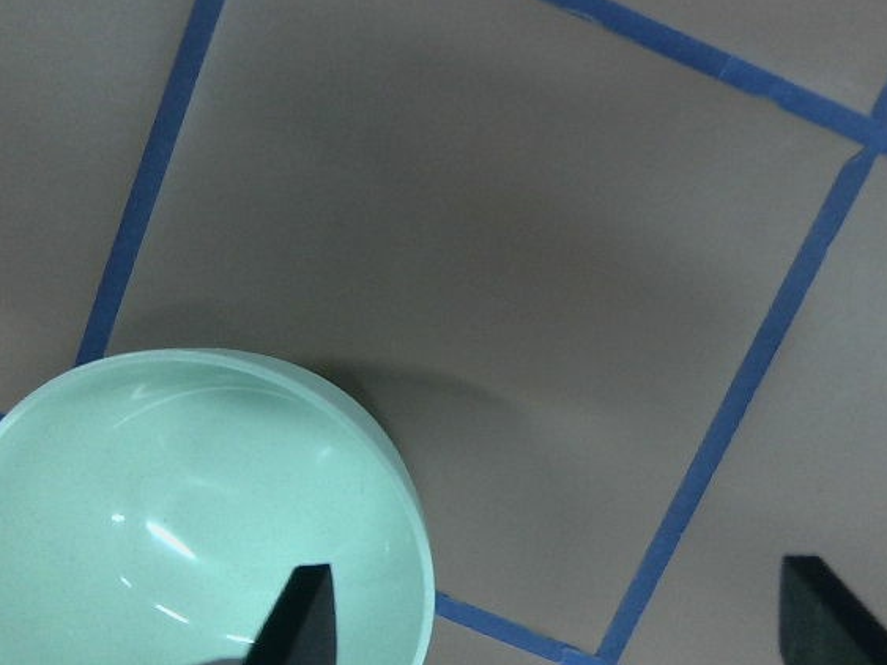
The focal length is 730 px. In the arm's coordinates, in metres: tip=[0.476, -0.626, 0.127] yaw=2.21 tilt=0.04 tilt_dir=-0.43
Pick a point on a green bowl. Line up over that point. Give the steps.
Green bowl: at (178, 533)
Where the gripper would land: (542, 423)
Gap right in the image ≈ -0.139 m
Gap up in the image ≈ -0.039 m
Image right, in the arm's axes = (cos(yaw), sin(yaw)) = (cos(2.21), sin(2.21)) = (-0.597, 0.803)
Image up, in the arm's axes = (-sin(yaw), cos(yaw)) = (-0.803, -0.597)
Move = gap right × image right + gap up × image up = -0.139 × (-0.597, 0.803) + (-0.039) × (-0.803, -0.597) = (0.114, -0.088) m
Target = tip + move = (0.476, -0.626) + (0.114, -0.088) = (0.590, -0.714) m
Distance to move = √(0.114² + (-0.088)²) = 0.144 m
Lined up already (within 0.02 m)? 0.144 ≥ 0.02, so no
